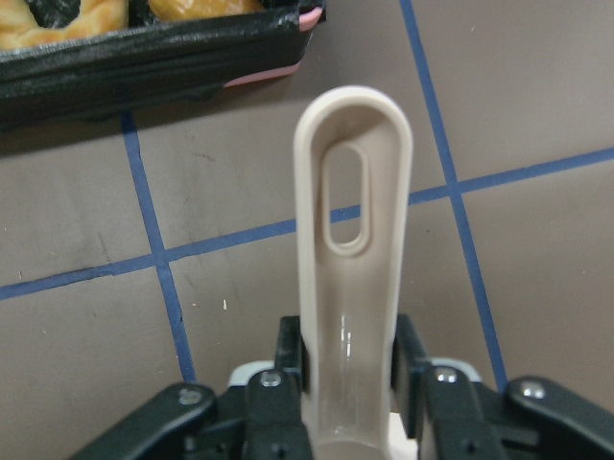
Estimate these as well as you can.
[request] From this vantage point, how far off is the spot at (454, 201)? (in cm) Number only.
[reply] 36.0
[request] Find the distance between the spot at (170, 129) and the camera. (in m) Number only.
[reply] 0.348
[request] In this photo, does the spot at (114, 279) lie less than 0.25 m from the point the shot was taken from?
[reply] No
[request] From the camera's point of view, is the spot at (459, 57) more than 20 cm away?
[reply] Yes
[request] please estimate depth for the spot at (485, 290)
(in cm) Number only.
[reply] 35.8
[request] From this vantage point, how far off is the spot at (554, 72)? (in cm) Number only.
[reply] 37.0
